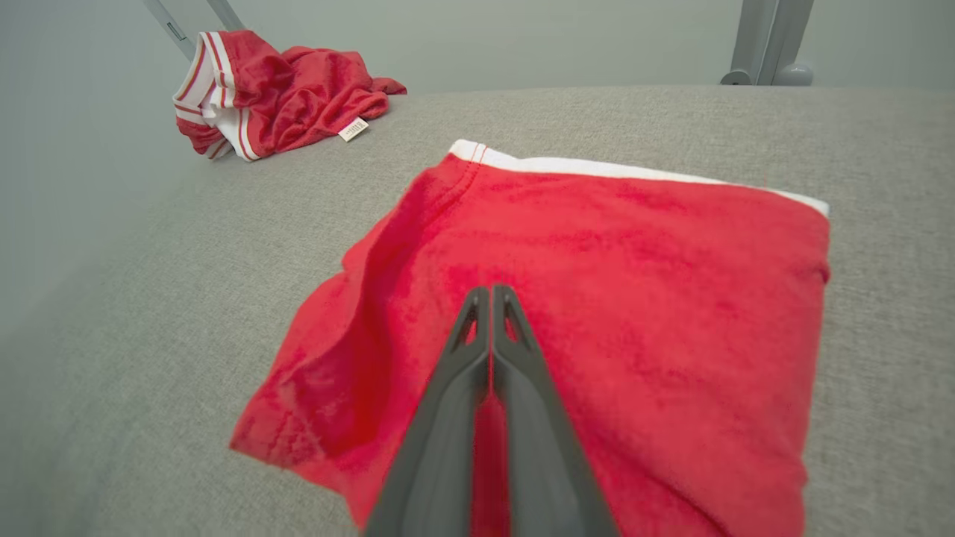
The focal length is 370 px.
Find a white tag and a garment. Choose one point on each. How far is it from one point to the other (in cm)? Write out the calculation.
White tag: pixel (356, 125), depth: about 34.9 cm
Garment: pixel (263, 101), depth: about 36.6 cm
Offset across the image: about 10.5 cm
Depth offset = 36.6 - 34.9 = 1.7 cm
Straight-line distance = sqrt(offset across the image^2 + depth offset^2) = sqrt(10.5^2 + 1.7^2) = 10.6 cm
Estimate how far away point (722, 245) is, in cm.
11.5
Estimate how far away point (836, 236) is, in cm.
15.4
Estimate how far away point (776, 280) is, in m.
0.11
